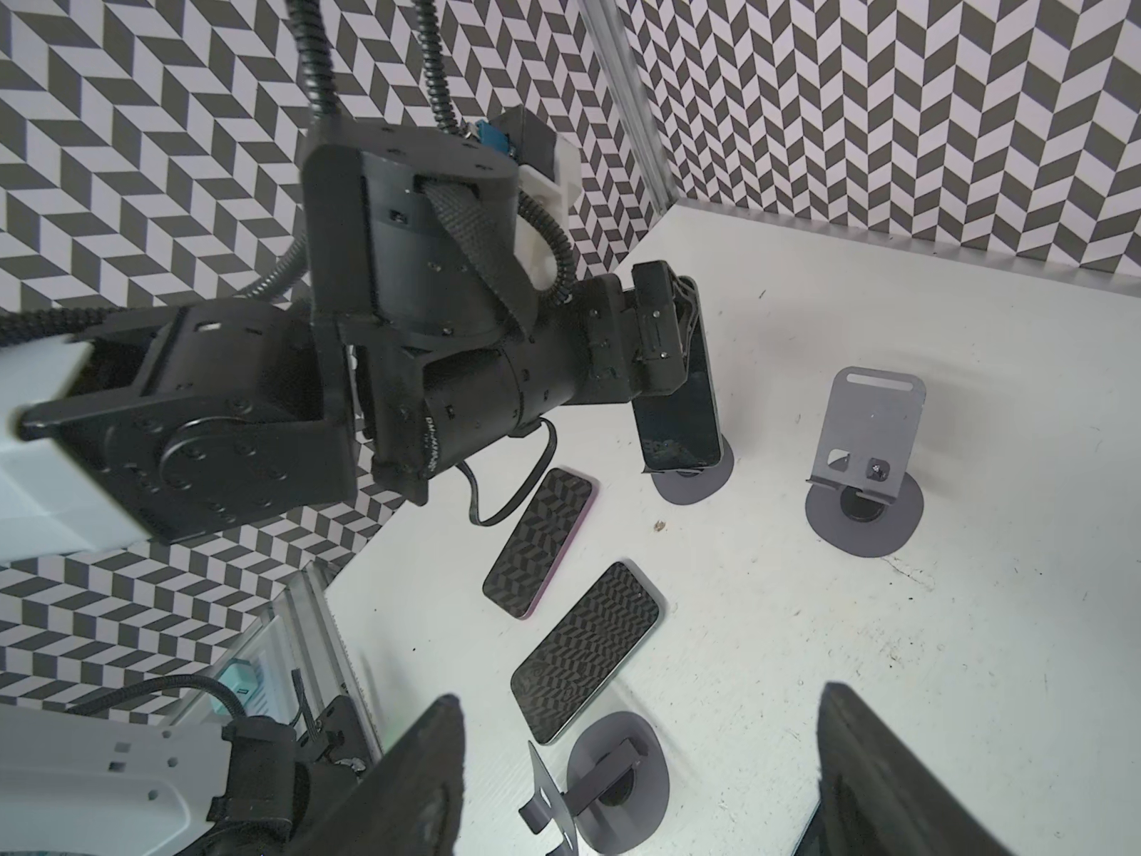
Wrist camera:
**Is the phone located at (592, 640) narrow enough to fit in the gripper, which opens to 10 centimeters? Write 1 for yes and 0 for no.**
1

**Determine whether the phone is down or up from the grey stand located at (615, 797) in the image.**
up

